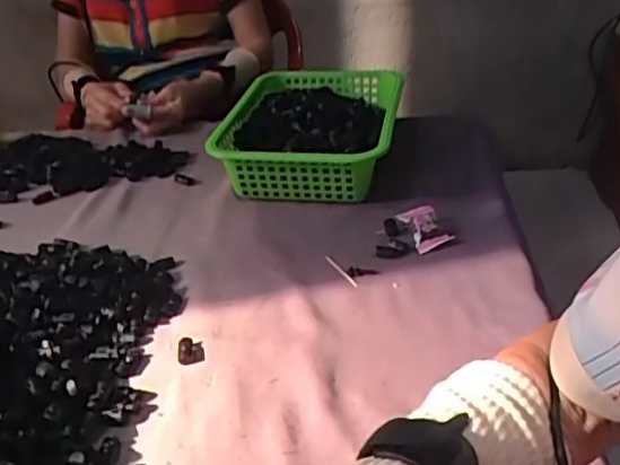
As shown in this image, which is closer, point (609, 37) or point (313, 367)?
point (313, 367)

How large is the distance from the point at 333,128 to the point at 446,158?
170mm

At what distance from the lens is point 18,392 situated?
0.482 m

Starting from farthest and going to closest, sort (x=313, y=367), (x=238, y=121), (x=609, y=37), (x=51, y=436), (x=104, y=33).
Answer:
(x=609, y=37) → (x=104, y=33) → (x=238, y=121) → (x=313, y=367) → (x=51, y=436)

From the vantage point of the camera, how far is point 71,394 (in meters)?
0.503

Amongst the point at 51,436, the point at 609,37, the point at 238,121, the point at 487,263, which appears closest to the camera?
the point at 51,436

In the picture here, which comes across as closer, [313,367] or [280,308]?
[313,367]

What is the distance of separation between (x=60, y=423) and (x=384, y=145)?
1.512 ft

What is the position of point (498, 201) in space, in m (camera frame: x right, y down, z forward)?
(0.233, -0.038, 0.781)

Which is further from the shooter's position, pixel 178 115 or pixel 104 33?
pixel 104 33

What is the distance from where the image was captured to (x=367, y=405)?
507 millimetres

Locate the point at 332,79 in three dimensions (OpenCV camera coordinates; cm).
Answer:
(3.5, -23.8, 98.4)

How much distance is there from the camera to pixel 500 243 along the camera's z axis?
690mm

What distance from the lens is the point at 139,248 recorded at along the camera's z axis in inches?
28.70

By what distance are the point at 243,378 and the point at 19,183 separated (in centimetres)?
49.8

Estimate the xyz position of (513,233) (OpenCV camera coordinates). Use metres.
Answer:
(0.229, 0.001, 0.714)

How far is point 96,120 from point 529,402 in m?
0.862

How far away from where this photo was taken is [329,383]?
525mm

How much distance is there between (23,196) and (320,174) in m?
0.405

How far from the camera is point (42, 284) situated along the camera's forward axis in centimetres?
60.5

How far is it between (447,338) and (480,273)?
108 millimetres

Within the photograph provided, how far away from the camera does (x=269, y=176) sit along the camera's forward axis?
0.764 m

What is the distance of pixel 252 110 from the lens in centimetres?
88.4
